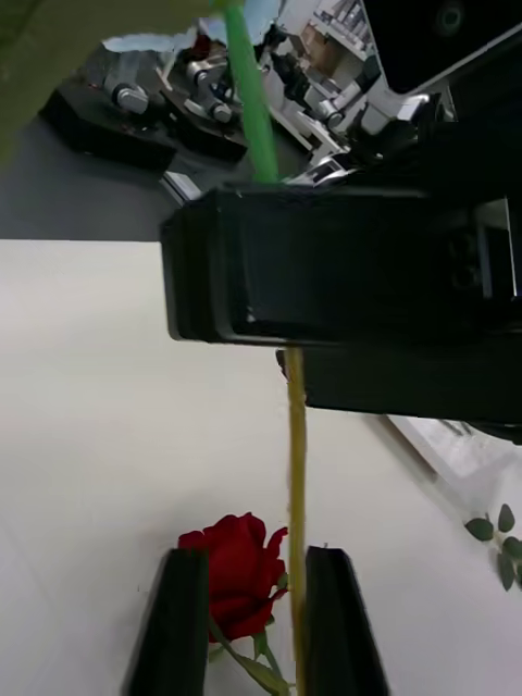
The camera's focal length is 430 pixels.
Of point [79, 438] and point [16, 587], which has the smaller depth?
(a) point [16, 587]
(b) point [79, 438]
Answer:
a
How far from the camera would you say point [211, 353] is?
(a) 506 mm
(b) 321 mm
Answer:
a
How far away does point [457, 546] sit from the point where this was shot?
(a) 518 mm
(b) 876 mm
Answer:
a
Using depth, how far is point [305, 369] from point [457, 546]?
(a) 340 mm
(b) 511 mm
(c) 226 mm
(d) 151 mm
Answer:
b
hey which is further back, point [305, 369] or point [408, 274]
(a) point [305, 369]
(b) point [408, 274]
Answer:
a
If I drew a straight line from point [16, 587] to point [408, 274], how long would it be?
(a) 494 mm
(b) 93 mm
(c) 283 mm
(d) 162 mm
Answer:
c
